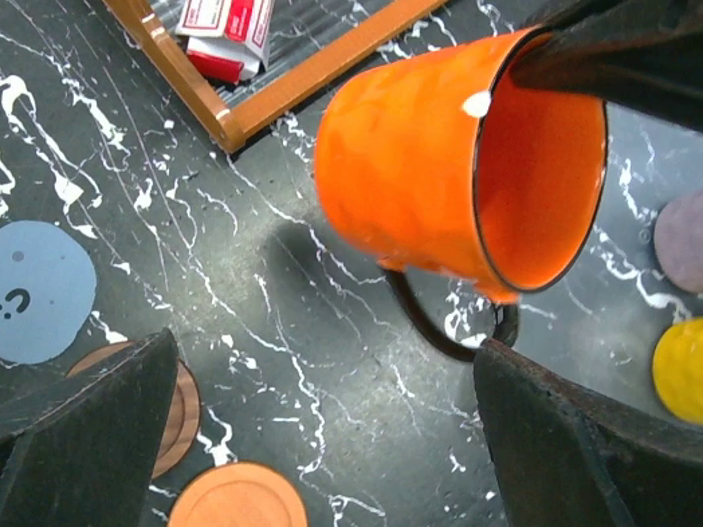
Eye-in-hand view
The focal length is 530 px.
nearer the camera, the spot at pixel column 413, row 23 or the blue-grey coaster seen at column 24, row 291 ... The blue-grey coaster seen at column 24, row 291
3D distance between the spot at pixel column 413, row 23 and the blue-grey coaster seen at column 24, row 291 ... 33.9 centimetres
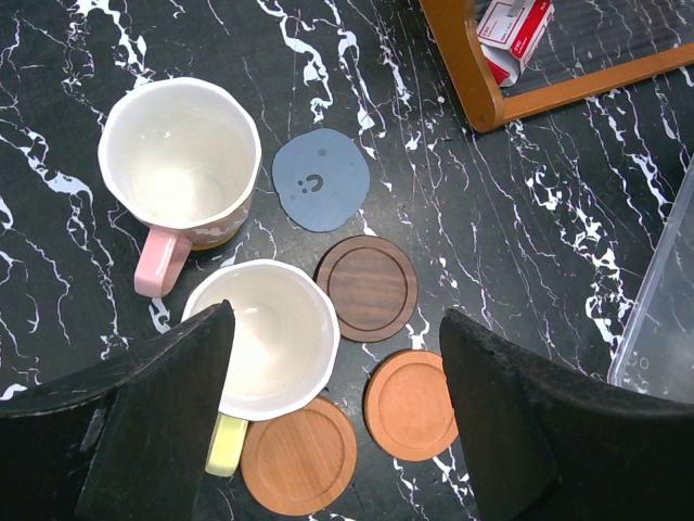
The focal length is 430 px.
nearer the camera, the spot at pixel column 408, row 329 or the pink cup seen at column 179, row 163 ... The pink cup seen at column 179, row 163
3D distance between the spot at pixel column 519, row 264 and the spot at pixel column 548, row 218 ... 5.7 centimetres
